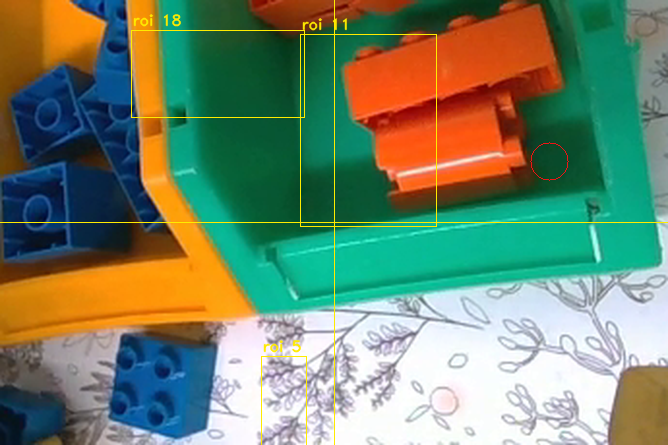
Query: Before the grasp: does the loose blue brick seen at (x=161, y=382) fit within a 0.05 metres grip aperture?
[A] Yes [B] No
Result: [A]
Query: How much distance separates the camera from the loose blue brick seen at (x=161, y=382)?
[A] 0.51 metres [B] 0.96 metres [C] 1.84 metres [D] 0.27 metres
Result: [D]
